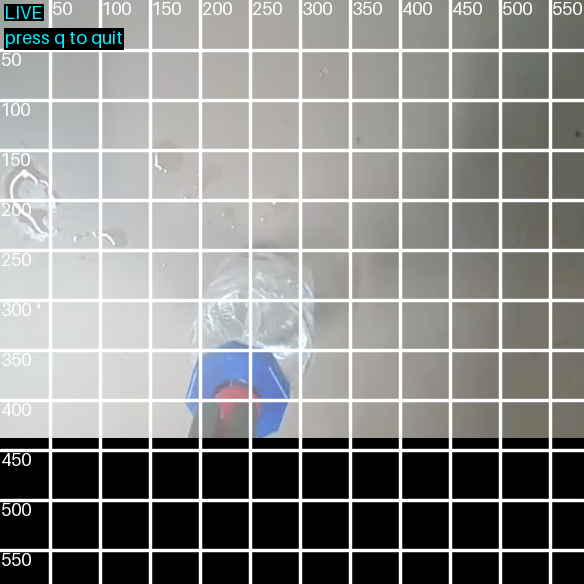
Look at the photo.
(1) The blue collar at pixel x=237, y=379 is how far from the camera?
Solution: around 17.2 cm
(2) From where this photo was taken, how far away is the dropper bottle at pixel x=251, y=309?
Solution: around 20.7 cm
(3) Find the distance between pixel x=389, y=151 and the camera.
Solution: around 26.0 cm
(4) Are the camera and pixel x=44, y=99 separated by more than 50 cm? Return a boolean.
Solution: false
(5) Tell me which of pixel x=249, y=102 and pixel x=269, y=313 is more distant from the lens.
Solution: pixel x=249, y=102
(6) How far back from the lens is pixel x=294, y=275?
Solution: around 25.3 cm
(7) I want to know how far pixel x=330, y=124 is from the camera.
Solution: around 25.9 cm
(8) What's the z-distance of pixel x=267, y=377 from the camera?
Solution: around 17.2 cm
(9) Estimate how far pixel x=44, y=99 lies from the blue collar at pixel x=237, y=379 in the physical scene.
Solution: around 18.4 cm
